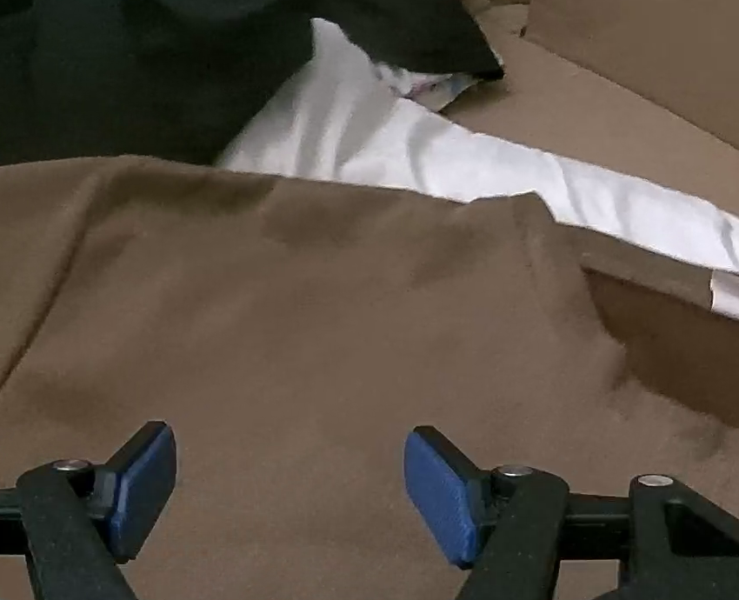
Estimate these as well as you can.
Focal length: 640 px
point (153, 175) depth: 26.8 cm
camera-to-point (557, 240) distance: 27.0 cm
point (437, 46) distance from lens: 40.1 cm
line length point (673, 164) to point (165, 70): 29.2 cm
